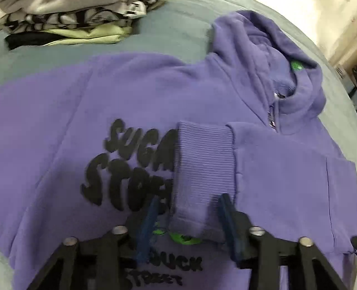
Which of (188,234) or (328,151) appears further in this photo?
(328,151)

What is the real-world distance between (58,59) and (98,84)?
108 millimetres

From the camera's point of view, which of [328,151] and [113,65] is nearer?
[113,65]

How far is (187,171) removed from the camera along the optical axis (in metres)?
0.123

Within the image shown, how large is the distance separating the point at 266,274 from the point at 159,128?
126 mm

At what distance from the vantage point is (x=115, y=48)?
7.67 inches

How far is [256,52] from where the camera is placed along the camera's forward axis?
206 mm

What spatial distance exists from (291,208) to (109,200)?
0.585 ft

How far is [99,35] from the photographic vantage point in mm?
189

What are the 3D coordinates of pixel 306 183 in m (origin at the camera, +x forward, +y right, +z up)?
(0.171, 0.163, -0.046)

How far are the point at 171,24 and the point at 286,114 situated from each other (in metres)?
0.239

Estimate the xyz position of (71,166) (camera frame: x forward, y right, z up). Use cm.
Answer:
(10.8, -7.9, -1.4)

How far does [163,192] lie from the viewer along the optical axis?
0.122 meters

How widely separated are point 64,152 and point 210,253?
13.8 cm

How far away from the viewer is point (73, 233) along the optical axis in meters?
0.089

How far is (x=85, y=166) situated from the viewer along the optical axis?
0.112 m

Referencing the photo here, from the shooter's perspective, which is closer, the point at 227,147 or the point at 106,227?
the point at 106,227

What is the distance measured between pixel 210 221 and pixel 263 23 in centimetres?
40.0

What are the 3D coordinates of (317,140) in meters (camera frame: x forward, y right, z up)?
(0.219, 0.235, 0.012)

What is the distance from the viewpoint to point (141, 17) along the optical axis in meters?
0.244

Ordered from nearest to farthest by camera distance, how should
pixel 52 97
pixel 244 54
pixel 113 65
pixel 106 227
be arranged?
pixel 106 227
pixel 52 97
pixel 113 65
pixel 244 54

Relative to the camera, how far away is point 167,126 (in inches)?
5.71

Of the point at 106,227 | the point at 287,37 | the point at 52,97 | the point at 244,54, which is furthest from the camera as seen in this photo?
the point at 287,37
